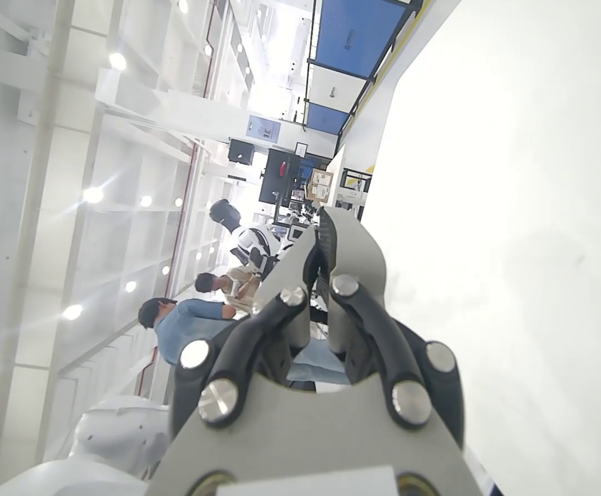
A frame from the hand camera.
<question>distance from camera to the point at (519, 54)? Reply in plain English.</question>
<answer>The estimated depth of the point at (519, 54) from the camera is 22.9 cm.</answer>
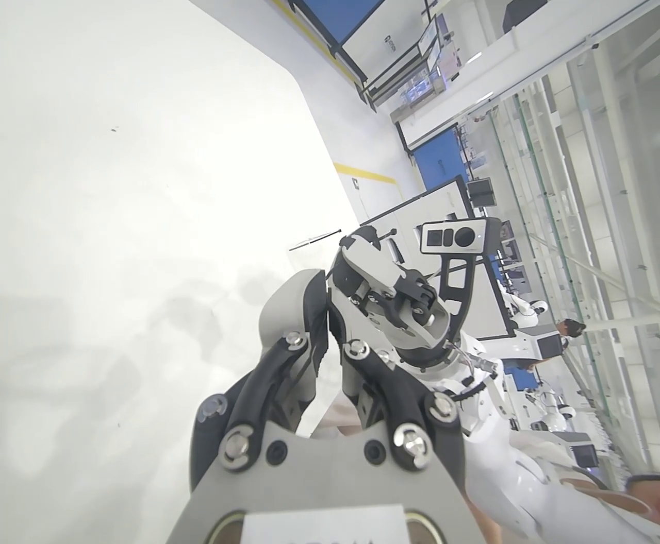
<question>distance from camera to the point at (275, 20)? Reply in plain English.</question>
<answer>The estimated depth of the point at (275, 20) from the camera is 157.3 cm.</answer>
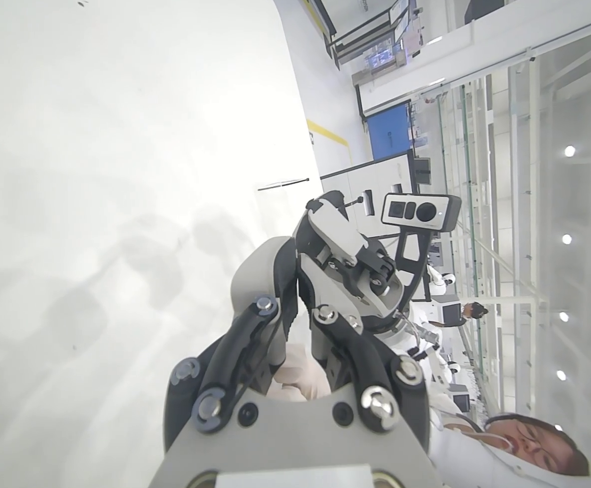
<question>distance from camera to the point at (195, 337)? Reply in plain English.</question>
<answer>The estimated depth of the point at (195, 337) from the camera is 20.3 cm.</answer>
